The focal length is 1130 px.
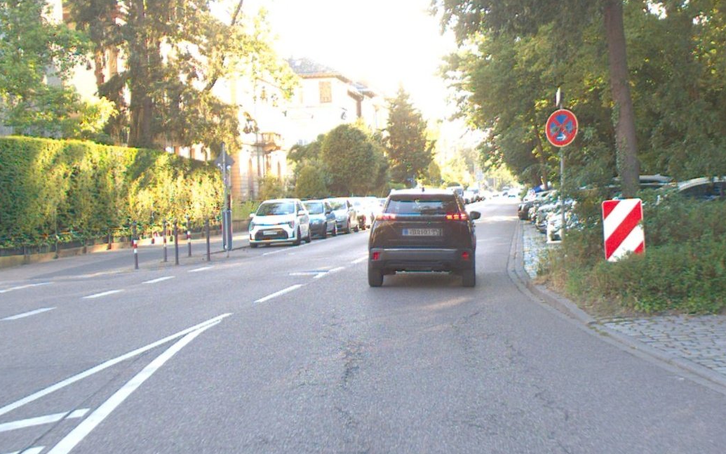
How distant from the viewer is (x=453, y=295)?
17044mm

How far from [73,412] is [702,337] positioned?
21.3 feet

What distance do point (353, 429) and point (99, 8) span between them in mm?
39128

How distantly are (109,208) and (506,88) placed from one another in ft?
83.8

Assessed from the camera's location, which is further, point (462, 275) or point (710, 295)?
point (462, 275)

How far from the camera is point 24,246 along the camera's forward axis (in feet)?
102

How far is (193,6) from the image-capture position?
47.4 meters

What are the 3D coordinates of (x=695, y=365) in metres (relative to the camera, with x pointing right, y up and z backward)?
(2.97, -1.18, -9.94)

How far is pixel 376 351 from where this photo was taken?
1120cm

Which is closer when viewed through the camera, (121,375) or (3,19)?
(121,375)

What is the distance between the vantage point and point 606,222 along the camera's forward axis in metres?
14.5

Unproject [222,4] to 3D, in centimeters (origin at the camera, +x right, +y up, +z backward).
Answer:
(-637, 969, -5229)

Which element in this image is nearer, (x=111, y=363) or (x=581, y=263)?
(x=111, y=363)

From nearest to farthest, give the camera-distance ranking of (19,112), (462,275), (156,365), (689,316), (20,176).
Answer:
(156,365)
(689,316)
(462,275)
(20,176)
(19,112)

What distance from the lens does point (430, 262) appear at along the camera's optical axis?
17.6 meters

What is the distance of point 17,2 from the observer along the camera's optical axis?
40023 mm

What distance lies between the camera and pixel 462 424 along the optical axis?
25.1ft

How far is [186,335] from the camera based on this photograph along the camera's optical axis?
12601 millimetres

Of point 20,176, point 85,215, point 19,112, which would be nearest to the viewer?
point 20,176

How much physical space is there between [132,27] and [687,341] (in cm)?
3751

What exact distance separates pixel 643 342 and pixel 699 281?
2582 millimetres

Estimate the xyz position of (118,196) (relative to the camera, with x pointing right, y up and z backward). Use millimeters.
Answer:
(-8040, 979, -38276)

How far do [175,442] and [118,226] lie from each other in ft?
104
